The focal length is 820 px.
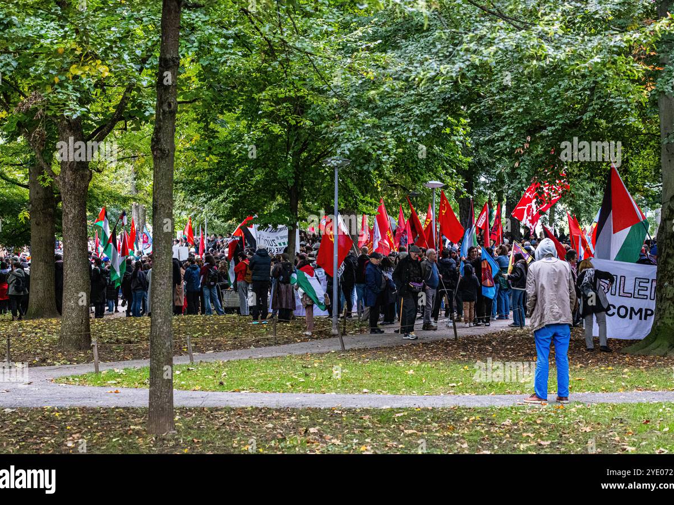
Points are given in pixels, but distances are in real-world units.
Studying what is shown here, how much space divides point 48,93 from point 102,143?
1332 cm

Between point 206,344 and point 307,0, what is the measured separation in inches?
302

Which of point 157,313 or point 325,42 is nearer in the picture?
point 157,313

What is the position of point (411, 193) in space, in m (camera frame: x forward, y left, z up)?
(32.78, -2.99, 2.35)

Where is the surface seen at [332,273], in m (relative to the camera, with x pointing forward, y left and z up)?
(20.69, 0.11, -0.53)

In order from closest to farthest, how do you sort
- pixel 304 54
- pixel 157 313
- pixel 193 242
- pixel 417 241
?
pixel 157 313 → pixel 304 54 → pixel 417 241 → pixel 193 242

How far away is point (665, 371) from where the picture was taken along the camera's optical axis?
13573mm

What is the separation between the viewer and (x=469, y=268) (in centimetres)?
2056

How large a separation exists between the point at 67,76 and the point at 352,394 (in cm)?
599

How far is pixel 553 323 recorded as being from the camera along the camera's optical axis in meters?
10.3

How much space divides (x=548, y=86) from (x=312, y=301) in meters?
7.94

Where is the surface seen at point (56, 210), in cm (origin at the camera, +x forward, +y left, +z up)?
(2701, 922, 140)

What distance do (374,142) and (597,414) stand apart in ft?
31.0

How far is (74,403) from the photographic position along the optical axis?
10777 millimetres

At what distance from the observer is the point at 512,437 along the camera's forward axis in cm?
849

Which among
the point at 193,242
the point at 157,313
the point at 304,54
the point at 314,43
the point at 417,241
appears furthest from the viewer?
the point at 193,242

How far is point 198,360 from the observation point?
15643 millimetres

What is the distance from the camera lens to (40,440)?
27.2ft

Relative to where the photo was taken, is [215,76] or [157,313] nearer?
[157,313]

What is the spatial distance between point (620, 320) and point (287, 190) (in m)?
10.1

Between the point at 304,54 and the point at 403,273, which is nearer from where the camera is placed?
the point at 304,54

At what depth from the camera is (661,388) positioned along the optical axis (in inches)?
468

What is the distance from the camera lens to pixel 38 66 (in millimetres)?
12325
